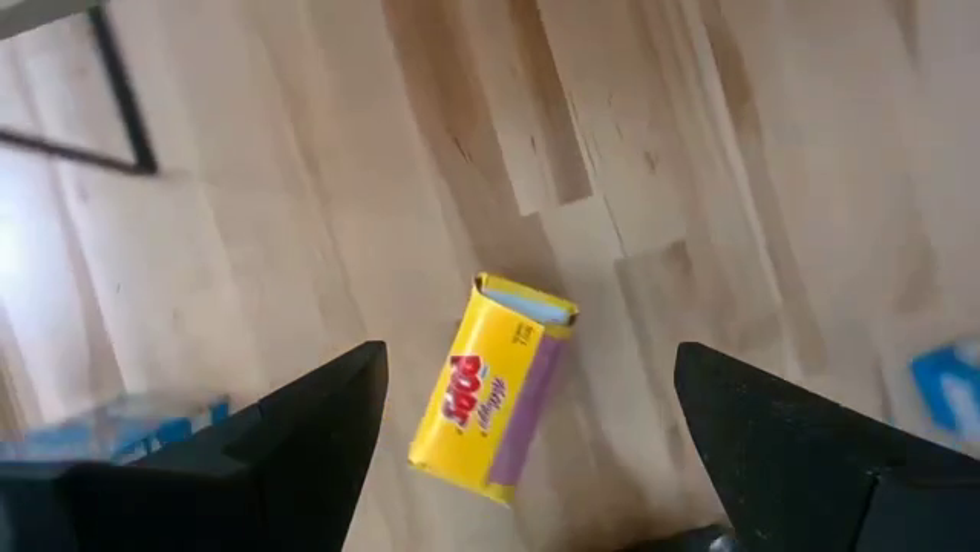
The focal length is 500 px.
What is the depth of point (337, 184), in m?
0.300
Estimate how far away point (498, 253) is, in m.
0.297
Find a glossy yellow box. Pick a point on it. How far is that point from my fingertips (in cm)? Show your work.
Where the fingertips would meet: pixel (539, 367), depth ≈ 11.0 cm
Glossy yellow box: pixel (475, 434), depth ≈ 17.4 cm
Forward = object depth - fingertip depth = 17.4 - 11.0 = 6.4 cm
Right of the fingertips ≈ -1.6 cm
Down from the fingertips ≈ 3.5 cm
Total distance = sqrt(forward^2 + right^2 + down^2) = sqrt(6.4^2 + (-1.6)^2 + 3.5^2) = 7.5 cm
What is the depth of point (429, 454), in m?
0.177
